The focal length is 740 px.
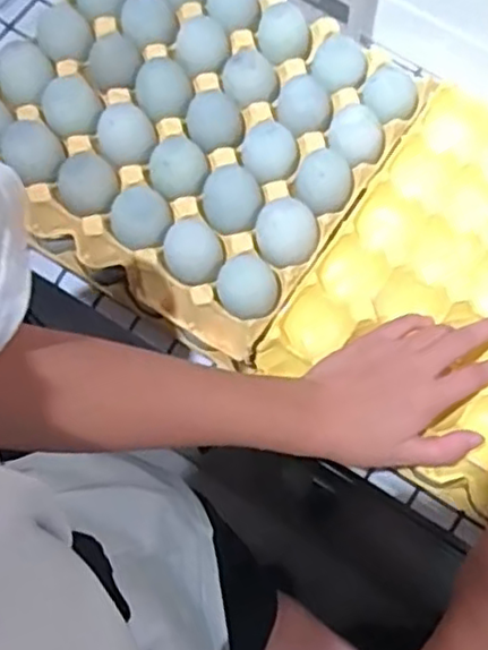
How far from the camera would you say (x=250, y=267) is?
522mm

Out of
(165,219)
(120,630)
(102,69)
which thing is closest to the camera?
(120,630)

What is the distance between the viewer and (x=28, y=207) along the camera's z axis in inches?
22.26

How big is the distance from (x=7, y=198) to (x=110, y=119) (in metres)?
0.235

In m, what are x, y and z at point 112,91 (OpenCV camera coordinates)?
(-0.099, -0.178, 0.595)

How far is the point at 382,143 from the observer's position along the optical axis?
0.572 metres

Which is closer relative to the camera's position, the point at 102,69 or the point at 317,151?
the point at 317,151

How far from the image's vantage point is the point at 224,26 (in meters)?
0.620

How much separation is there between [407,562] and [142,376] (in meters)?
0.961

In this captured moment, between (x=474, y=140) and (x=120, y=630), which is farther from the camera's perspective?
(x=474, y=140)

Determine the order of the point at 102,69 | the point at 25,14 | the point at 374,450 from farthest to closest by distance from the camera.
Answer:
the point at 25,14
the point at 102,69
the point at 374,450

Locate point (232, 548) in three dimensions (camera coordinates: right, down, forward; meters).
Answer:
(-0.011, 0.242, 0.779)

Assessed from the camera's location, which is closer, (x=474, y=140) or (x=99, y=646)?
(x=99, y=646)

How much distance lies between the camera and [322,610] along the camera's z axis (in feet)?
4.278

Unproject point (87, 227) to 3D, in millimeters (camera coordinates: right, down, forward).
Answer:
(-112, -69, 554)

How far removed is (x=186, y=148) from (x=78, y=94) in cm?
9.5

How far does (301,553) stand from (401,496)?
785mm

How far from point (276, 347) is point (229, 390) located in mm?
84

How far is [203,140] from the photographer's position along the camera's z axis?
587 mm

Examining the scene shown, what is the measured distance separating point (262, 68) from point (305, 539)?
90.8cm

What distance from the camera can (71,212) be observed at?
57.7 centimetres

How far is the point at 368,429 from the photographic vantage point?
466 millimetres

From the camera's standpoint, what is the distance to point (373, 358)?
1.568ft
